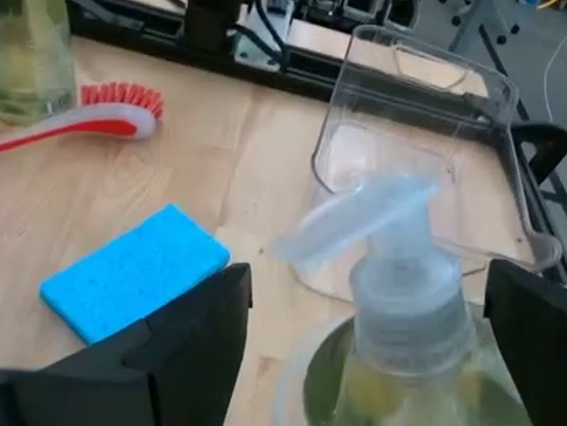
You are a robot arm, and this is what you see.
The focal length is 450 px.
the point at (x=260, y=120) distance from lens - 45.6 centimetres
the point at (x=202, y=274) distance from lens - 30.5 centimetres
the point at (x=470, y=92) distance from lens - 46.2 centimetres
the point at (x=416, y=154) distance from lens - 48.0 centimetres
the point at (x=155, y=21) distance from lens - 49.9 centimetres
